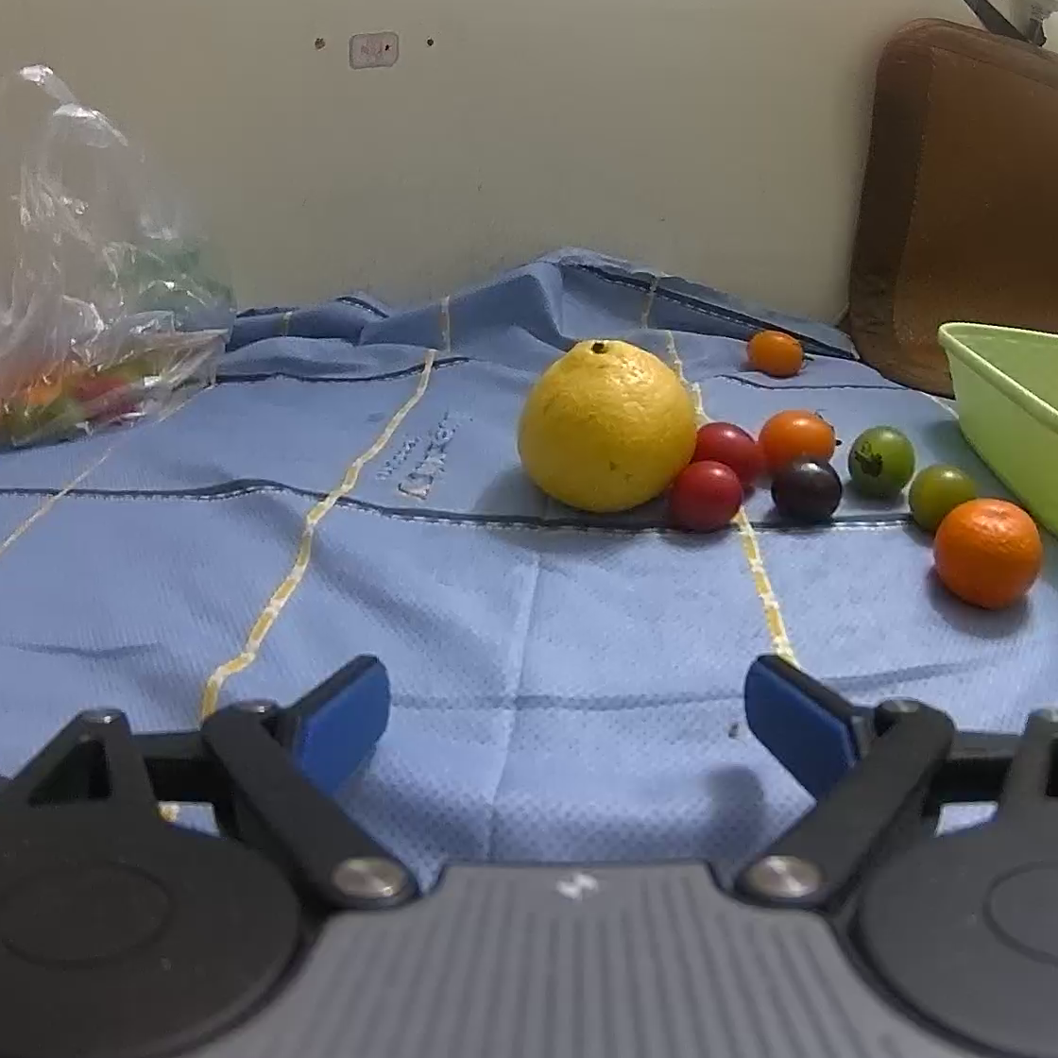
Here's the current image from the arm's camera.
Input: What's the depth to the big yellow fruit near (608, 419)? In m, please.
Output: 0.234 metres
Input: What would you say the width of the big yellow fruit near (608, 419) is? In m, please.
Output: 0.063 metres
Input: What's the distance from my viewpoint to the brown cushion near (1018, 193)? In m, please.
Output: 0.427 metres
